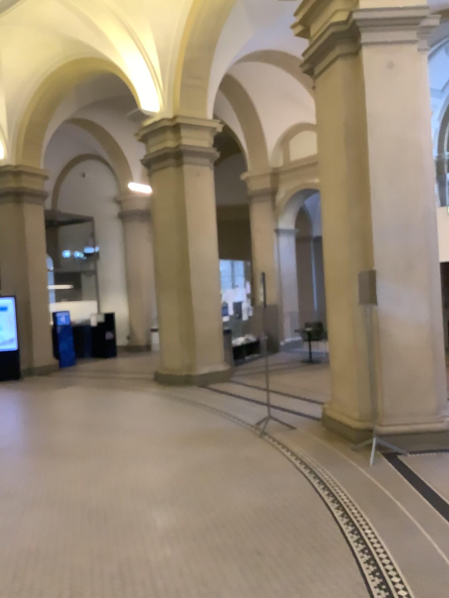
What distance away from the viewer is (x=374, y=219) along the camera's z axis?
4.94 metres

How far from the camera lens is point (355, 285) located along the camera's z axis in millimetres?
4887

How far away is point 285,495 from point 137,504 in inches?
44.2

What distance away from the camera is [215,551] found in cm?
309

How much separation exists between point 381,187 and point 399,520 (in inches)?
121

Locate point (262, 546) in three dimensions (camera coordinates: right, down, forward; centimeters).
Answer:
(24, 157, 311)

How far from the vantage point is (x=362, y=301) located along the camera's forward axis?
4.80 metres

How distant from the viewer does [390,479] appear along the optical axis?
13.3ft

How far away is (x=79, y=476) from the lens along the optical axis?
4434 millimetres

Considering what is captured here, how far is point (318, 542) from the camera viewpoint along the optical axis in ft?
10.3

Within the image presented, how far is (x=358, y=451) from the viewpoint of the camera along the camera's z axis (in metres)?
4.75

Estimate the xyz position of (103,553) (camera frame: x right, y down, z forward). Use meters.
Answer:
(-0.75, 1.63, 3.14)

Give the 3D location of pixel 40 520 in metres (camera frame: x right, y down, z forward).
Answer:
(-1.33, 1.65, 3.63)

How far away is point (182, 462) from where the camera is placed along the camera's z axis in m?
4.65
